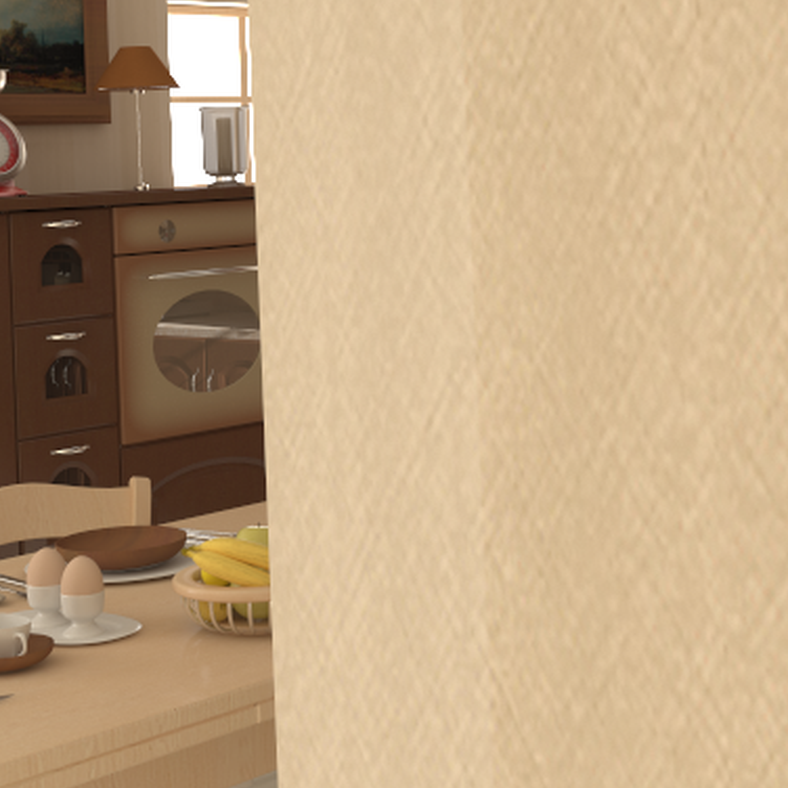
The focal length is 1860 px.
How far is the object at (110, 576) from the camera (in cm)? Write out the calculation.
Edge pixels: (23, 574), (183, 567)
Real span ~ 25.2 cm
Span in the image = sqrt((183 - 23)**2 + (574 - 567)**2) = 160 px
Depth = focal length * real span / span in the image = 1860 * 25.2 / 160 = 292.9 cm
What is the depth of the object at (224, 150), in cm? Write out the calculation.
Edge pixels: (224, 105), (224, 184)
Real span ~ 21.8 cm
Span in the image = 184 - 105 = 79 px
Depth = focal length * real span / span in the image = 1860 * 21.8 / 79 = 513.3 cm
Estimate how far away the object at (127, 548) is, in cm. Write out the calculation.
Edge pixels: (54, 546), (186, 536)
Real span ~ 20.8 cm
Span in the image = sqrt((186 - 54)**2 + (546 - 536)**2) = 132 px
Depth = focal length * real span / span in the image = 1860 * 20.8 / 132 = 293.1 cm
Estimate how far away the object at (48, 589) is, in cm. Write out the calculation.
Edge pixels: (46, 546), (44, 631)
Real span ~ 11.8 cm
Span in the image = sqrt((46 - 44)**2 + (631 - 546)**2) = 85 px
Depth = focal length * real span / span in the image = 1860 * 11.8 / 85 = 258.2 cm
